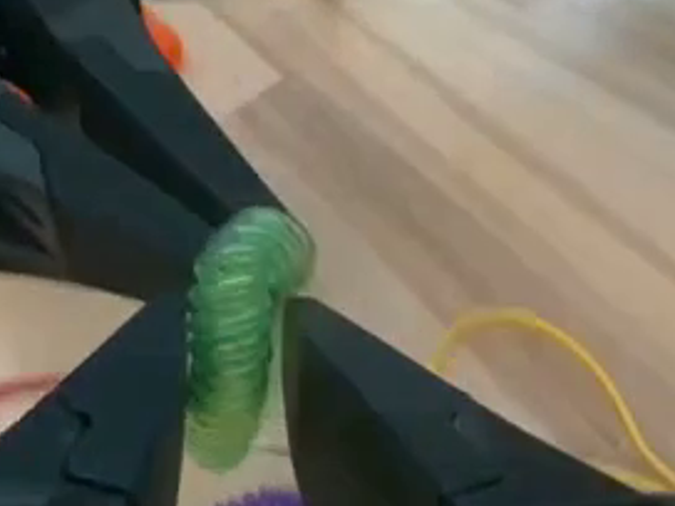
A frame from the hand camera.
The camera sees the spot at pixel x=3, y=246 at a depth of one hundred thirty millimetres.
The camera sees the spot at pixel x=584, y=400 at a depth of one hundred ninety-four millimetres.
The camera sees the spot at pixel x=539, y=43 at a depth of two hundred fifty-three millimetres.
The camera sees the spot at pixel x=224, y=244 at a depth of one hundred eleven millimetres.
The camera sees the spot at pixel x=423, y=224 at a depth of two hundred twenty-two millimetres.
